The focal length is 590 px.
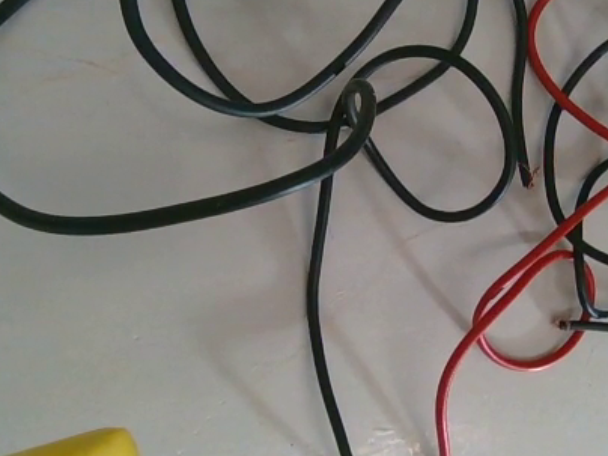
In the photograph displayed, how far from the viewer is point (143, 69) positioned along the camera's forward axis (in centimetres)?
15.1

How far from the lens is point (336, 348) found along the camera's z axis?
0.170 m

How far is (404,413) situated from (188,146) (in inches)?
3.94

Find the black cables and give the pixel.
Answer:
(191, 205)

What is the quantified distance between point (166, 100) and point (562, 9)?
12.8 centimetres

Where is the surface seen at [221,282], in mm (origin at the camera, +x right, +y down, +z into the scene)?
(-21, 14, 160)

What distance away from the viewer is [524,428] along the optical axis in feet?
0.627

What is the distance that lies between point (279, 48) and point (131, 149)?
0.152ft

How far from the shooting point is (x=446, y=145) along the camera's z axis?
0.577ft

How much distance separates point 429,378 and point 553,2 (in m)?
0.126

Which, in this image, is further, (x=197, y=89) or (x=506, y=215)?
(x=506, y=215)

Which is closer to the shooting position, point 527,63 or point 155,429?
point 155,429

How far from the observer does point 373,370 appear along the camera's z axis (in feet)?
0.571

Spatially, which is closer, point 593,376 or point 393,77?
point 393,77

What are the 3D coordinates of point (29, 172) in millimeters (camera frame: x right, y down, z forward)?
(-64, -13, 146)

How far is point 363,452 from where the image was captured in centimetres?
17.5

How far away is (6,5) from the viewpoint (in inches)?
5.54

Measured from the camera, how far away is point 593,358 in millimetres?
197
